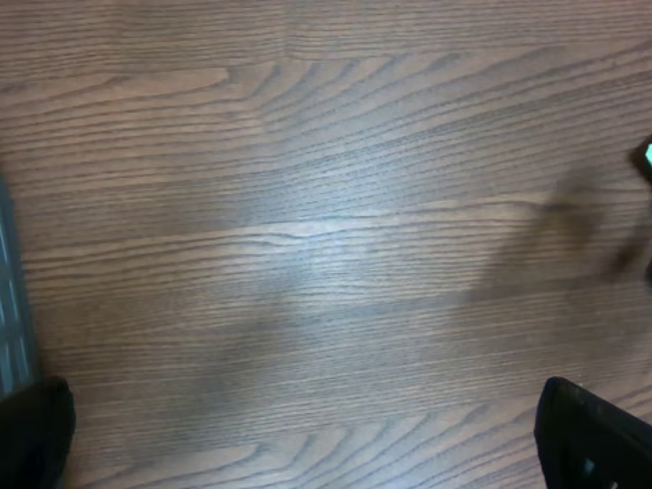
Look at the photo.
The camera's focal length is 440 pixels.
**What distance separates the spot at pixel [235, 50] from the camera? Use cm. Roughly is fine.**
about 33 cm

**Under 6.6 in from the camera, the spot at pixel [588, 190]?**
no

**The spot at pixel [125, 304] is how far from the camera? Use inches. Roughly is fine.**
about 12 in

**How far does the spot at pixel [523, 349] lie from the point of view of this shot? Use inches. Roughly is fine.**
about 14 in

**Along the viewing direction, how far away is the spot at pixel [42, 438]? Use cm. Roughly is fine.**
about 8 cm

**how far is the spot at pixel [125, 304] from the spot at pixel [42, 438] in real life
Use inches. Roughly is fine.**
about 10 in

